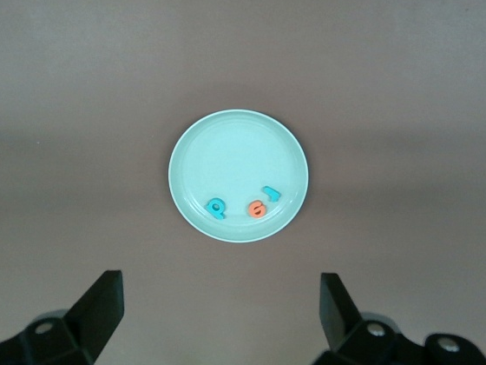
What does the blue plate located at 238,175 measure across? Reply in plain English.
The width of the blue plate located at 238,175 is 7.8 inches.
Where along the depth axis is the blue plate located at 238,175, counting from the camera? Reply in plain English.
Measured from the camera, the blue plate located at 238,175 is 19.5 inches away.
